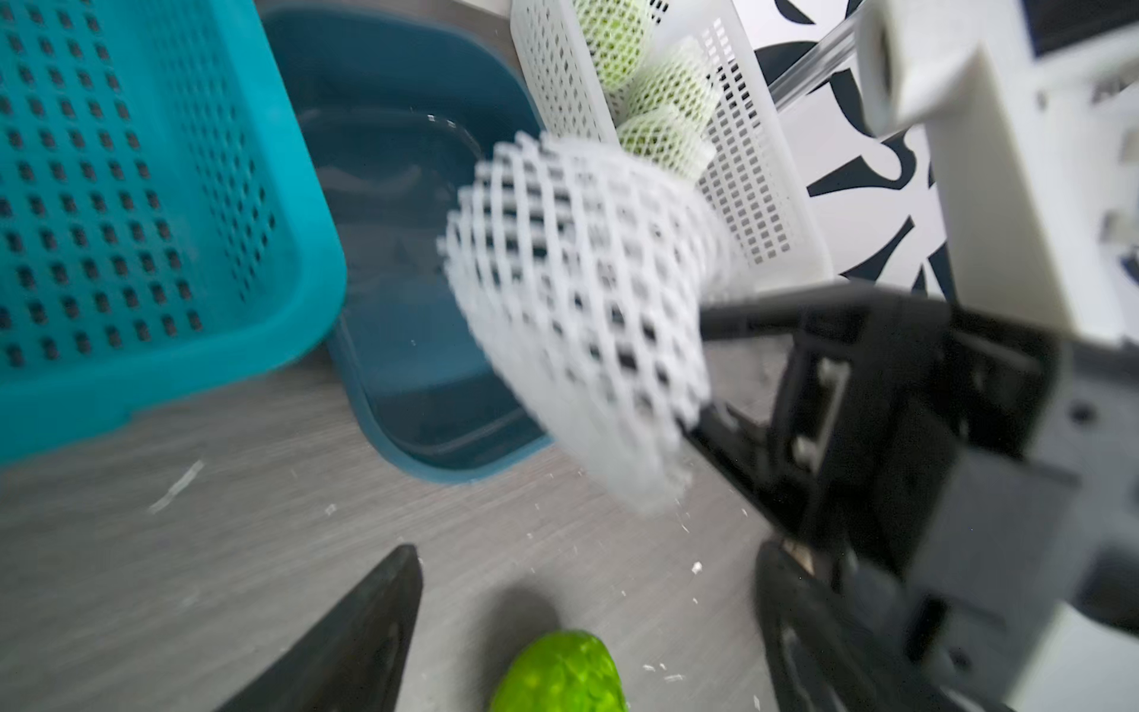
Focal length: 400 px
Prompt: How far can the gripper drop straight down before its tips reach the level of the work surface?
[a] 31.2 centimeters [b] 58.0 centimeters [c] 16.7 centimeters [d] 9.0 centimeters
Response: c

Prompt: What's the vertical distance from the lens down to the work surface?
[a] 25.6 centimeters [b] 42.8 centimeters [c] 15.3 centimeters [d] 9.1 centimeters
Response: a

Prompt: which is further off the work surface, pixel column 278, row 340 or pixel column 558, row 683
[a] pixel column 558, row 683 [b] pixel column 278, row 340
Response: b

